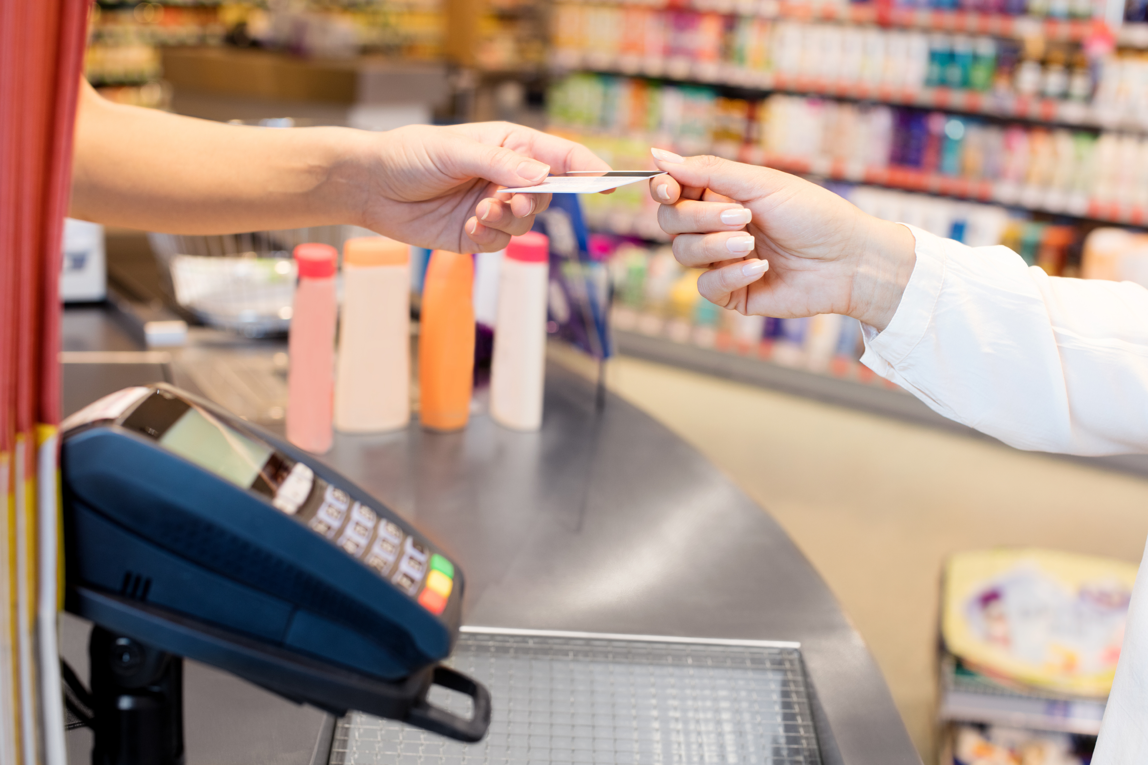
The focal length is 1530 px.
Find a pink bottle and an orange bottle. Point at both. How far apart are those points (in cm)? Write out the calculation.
Pink bottle: pixel (312, 350), depth ≈ 119.1 cm
Orange bottle: pixel (447, 341), depth ≈ 126.4 cm
Gap across the image ≈ 9.9 cm
Depth gap = 126.4 - 119.1 = 7.3 cm
Straight-line distance = √(gap across the image² + depth gap²) = √(9.9² + 7.3²) = 12.3 cm
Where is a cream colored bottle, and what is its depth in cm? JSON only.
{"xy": [520, 334], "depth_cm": 127.3}
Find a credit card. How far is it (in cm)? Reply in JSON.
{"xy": [587, 182], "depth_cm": 89.3}
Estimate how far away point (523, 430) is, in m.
1.301
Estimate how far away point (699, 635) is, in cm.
102.8
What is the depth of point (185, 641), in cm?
74.2
